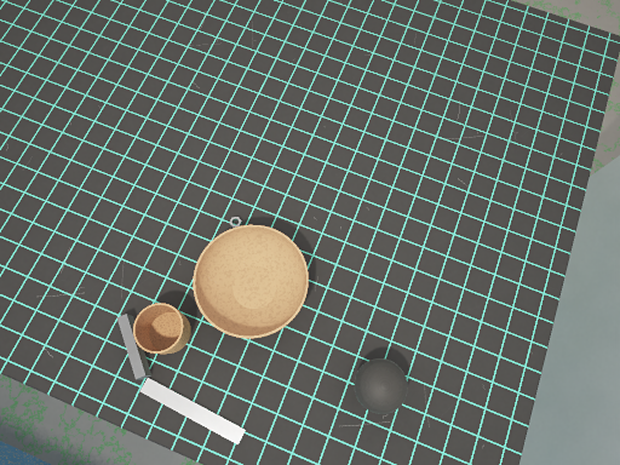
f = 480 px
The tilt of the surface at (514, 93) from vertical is 90 degrees.
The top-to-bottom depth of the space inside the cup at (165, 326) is 0.044 metres.
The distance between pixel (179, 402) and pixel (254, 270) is 0.168 metres.
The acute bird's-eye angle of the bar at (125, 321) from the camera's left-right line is 67 degrees.
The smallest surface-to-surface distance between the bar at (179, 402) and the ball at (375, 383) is 0.126 metres.
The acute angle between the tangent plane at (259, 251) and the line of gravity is 54 degrees.
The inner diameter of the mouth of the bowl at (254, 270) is 0.122 metres.
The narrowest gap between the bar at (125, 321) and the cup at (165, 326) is 0.008 metres.
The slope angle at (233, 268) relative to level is 29 degrees.
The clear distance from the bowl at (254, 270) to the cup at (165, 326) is 0.020 metres.
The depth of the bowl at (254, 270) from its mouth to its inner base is 0.044 metres.
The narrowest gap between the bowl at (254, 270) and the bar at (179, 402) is 0.086 metres.
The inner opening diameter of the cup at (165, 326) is 0.049 metres.
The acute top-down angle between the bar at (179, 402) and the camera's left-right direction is 26 degrees.
